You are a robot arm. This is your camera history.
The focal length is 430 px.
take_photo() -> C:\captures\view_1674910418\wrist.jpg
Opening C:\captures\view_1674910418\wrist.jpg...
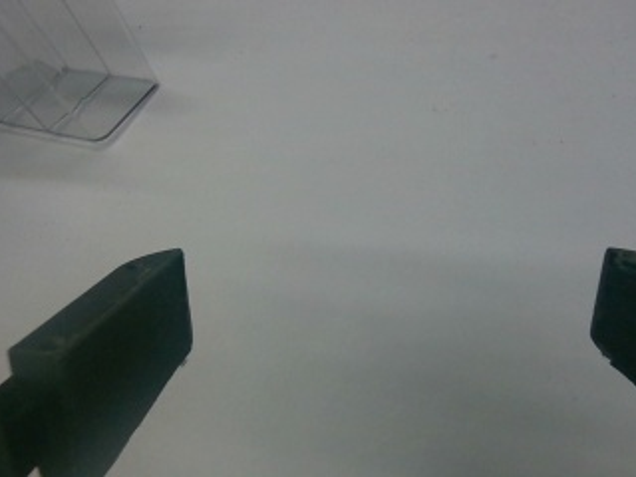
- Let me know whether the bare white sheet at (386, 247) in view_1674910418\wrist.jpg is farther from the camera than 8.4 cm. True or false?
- True.
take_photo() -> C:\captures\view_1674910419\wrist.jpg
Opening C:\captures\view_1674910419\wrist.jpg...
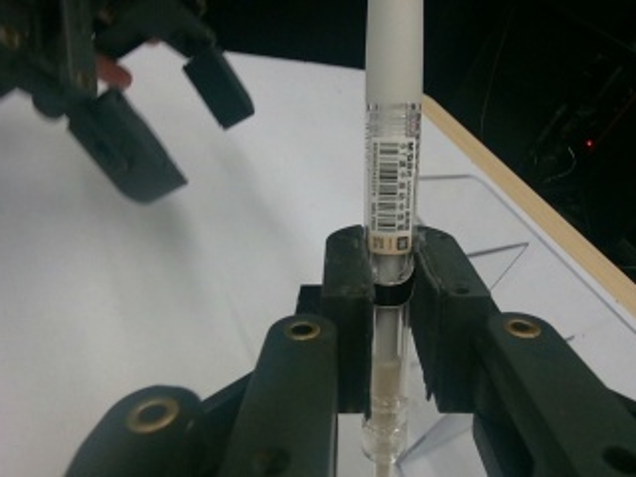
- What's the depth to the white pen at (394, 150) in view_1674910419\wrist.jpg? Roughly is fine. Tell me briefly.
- About 8 cm.
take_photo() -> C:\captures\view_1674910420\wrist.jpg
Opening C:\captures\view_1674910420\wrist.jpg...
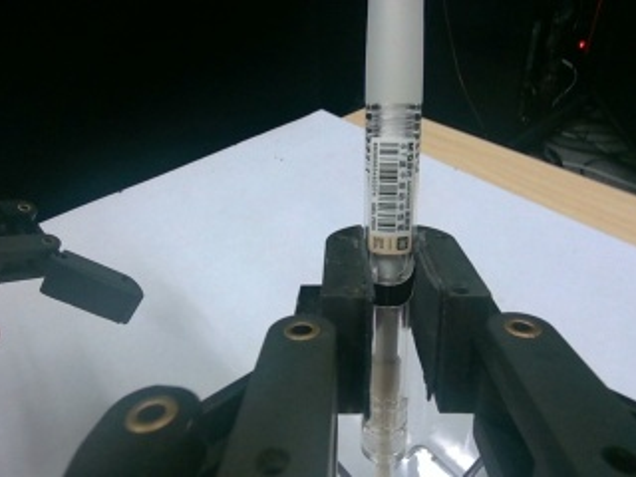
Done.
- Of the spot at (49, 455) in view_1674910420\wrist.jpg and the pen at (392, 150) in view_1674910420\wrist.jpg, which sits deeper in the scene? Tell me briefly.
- That would be the spot at (49, 455) in view_1674910420\wrist.jpg.
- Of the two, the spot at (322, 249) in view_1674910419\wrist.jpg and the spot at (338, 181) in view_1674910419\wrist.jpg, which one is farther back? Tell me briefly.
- I think the spot at (338, 181) in view_1674910419\wrist.jpg.
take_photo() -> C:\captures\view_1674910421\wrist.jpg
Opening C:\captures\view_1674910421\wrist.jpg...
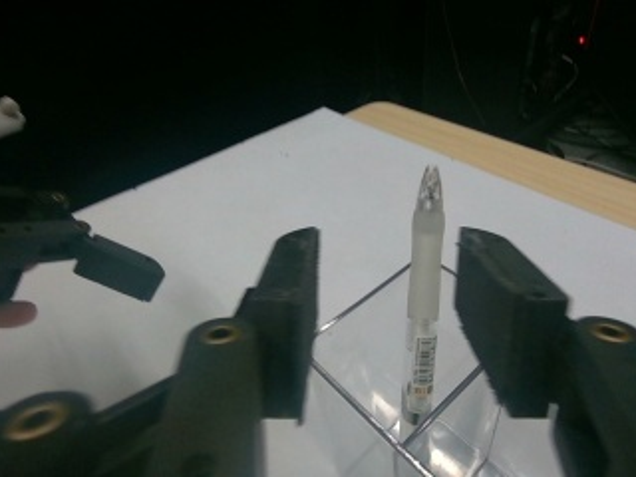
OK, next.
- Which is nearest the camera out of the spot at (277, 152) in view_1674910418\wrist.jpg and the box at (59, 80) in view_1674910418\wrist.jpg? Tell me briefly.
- That's the spot at (277, 152) in view_1674910418\wrist.jpg.
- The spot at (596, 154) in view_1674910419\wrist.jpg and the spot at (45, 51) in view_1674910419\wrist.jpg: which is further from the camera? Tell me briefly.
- The more distant is the spot at (596, 154) in view_1674910419\wrist.jpg.
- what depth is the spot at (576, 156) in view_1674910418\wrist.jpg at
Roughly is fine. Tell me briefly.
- About 19 cm from the camera.
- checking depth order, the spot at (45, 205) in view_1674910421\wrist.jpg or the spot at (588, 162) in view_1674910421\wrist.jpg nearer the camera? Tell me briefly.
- I'd say the spot at (45, 205) in view_1674910421\wrist.jpg.
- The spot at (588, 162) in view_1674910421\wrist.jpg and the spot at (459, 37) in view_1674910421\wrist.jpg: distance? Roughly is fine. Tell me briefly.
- My estimate is 62 cm.
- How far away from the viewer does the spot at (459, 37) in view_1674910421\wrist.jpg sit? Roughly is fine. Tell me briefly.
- About 135 cm from the camera.
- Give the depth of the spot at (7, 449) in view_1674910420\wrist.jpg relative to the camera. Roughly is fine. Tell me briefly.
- I'd estimate 23 cm.
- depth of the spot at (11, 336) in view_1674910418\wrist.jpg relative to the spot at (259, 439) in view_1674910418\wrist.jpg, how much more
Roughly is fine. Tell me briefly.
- The gap is 5 cm.
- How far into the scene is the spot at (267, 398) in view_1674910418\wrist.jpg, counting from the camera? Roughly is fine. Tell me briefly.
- Somewhere near 16 cm.
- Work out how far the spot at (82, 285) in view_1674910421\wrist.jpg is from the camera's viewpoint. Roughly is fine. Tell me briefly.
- Approximately 34 cm.
